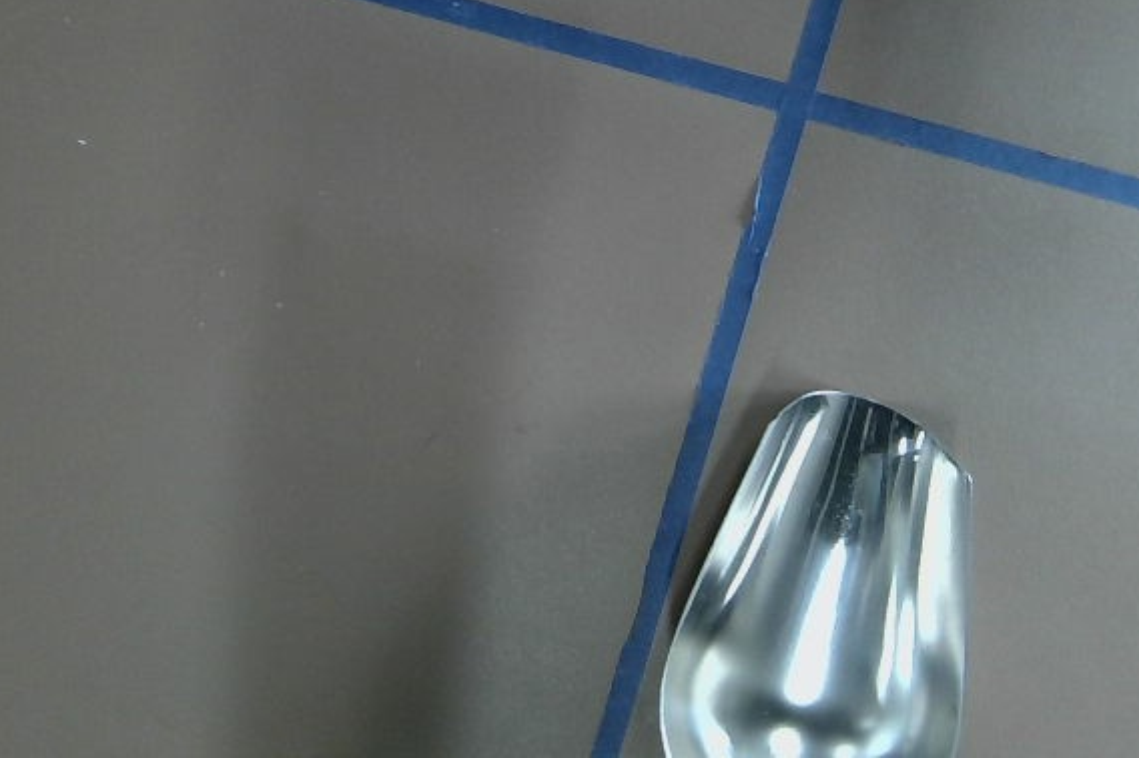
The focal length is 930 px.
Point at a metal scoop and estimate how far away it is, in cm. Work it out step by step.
Position in the image: (821, 636)
Edges: (701, 573), (965, 582)
Span in pixels = sqrt((965 - 701)^2 + (582 - 573)^2) = 264 px
Physical span ≈ 9.1 cm
Distance from the camera = focal length * physical span / span in pixels = 930 * 9.1 / 264 = 32.1 cm
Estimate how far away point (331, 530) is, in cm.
34.0
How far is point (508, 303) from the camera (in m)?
0.331
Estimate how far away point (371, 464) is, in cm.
33.7
